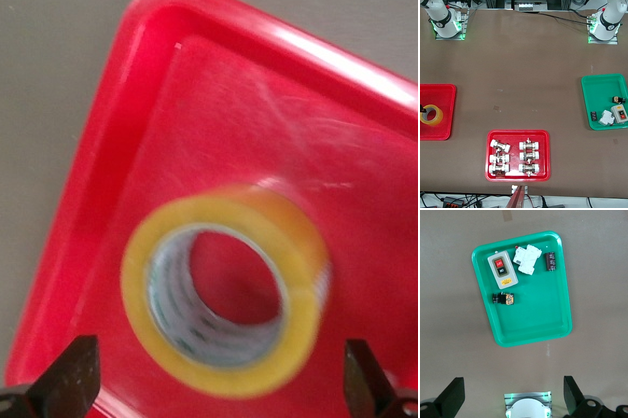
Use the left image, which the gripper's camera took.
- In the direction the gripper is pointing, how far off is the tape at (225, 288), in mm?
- Approximately 106 mm.
